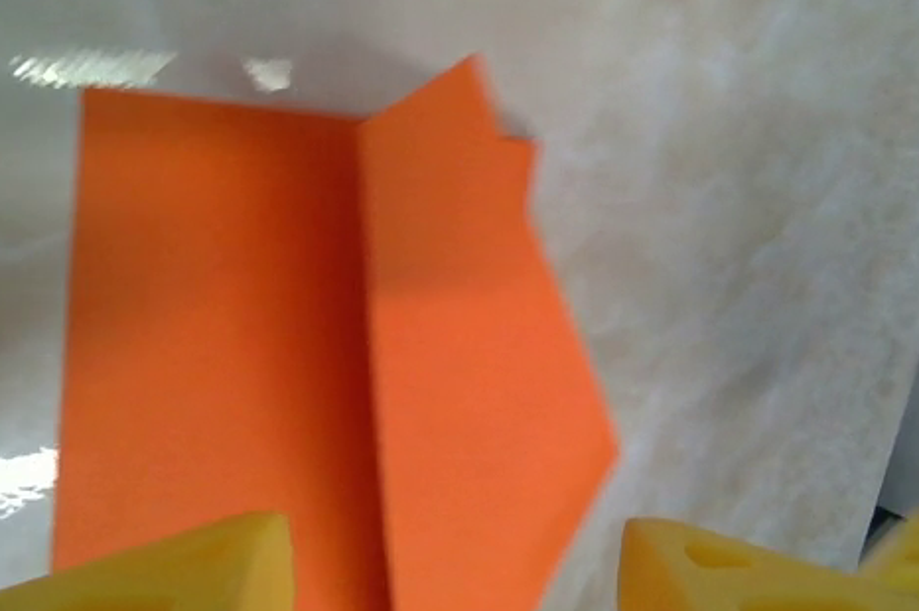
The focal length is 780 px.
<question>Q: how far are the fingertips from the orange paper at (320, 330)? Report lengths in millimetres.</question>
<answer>56 millimetres</answer>
